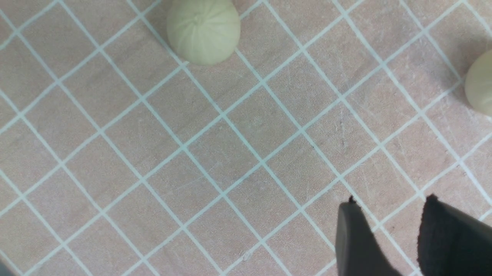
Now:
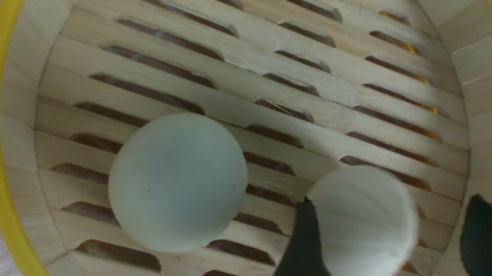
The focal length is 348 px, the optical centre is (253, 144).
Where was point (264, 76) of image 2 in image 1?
out of view
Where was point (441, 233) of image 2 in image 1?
out of view
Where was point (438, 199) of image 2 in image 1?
out of view
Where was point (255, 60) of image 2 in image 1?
out of view
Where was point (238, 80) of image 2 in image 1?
out of view
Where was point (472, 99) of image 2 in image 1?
out of view
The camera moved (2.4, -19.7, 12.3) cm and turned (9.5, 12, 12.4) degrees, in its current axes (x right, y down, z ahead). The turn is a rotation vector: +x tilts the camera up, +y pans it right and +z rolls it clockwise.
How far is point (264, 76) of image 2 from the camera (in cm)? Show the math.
In image 1: out of view, so can't triangulate
Depth ≈ 16.7 cm
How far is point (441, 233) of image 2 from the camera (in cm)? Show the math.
In image 1: out of view, so can't triangulate
Depth ≈ 16.9 cm
